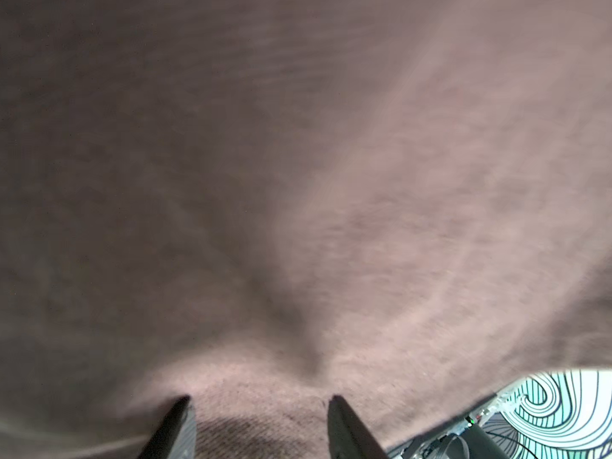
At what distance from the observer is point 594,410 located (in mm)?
618

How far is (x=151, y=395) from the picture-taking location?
7.6 cm

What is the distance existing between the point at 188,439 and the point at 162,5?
0.096 meters

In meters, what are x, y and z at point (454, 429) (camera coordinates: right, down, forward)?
(0.202, 0.262, 0.424)

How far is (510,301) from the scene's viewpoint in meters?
0.127

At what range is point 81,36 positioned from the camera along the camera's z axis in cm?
4.1

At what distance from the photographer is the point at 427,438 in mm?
382

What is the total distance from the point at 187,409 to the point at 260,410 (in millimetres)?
34

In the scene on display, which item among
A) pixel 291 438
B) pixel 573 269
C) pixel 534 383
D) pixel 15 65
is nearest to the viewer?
pixel 15 65

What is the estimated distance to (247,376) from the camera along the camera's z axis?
3.66 inches

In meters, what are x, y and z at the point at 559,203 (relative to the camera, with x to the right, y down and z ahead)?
(0.078, -0.007, 0.104)

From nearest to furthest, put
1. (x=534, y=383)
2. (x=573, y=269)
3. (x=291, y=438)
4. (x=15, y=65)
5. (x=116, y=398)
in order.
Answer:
(x=15, y=65)
(x=116, y=398)
(x=291, y=438)
(x=573, y=269)
(x=534, y=383)

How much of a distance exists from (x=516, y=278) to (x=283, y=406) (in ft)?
0.318

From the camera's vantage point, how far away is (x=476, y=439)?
43.0cm

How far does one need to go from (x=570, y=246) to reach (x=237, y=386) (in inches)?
5.19

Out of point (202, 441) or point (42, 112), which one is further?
point (202, 441)

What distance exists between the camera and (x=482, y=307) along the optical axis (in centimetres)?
11.9

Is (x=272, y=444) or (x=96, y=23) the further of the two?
(x=272, y=444)

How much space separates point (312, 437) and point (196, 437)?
55 millimetres

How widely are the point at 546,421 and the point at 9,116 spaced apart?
91.9 cm

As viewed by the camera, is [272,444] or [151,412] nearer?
[151,412]

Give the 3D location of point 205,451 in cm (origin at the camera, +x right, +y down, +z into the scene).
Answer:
(-3.6, 7.4, 9.4)

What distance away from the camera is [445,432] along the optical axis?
1.341ft
